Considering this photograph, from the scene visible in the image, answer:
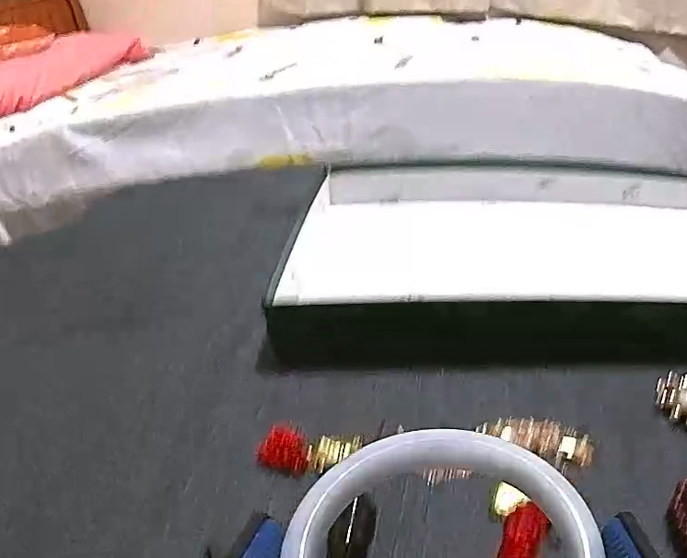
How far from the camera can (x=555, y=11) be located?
1701mm

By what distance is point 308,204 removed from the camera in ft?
1.30

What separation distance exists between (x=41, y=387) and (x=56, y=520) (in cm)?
10.8

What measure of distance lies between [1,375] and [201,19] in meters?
2.02

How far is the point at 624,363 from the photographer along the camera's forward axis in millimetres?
258

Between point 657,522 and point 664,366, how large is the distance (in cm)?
10.2

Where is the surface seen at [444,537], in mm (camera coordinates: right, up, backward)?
(34, -91, -185)

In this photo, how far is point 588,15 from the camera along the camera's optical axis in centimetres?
167.0

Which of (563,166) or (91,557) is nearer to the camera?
(91,557)

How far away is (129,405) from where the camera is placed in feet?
0.89

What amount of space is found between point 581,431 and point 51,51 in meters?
1.63

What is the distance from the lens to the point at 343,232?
41.7 cm

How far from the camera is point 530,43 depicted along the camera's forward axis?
1071 millimetres

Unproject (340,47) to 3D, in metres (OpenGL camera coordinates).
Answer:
(-0.022, 0.480, -1.111)

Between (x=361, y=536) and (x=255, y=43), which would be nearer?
(x=361, y=536)

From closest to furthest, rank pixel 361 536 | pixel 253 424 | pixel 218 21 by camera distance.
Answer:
1. pixel 361 536
2. pixel 253 424
3. pixel 218 21

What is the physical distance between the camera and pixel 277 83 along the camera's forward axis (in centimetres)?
71.9
